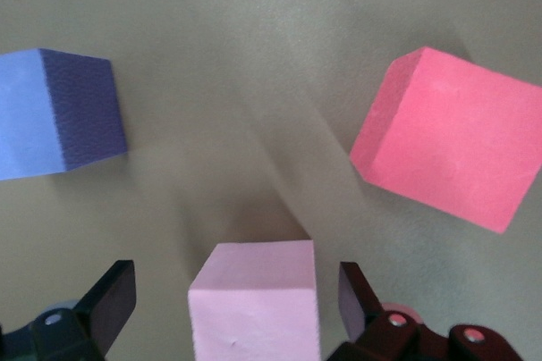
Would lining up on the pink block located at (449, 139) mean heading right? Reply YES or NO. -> YES
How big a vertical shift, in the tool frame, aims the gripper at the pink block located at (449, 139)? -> up: 6.8cm
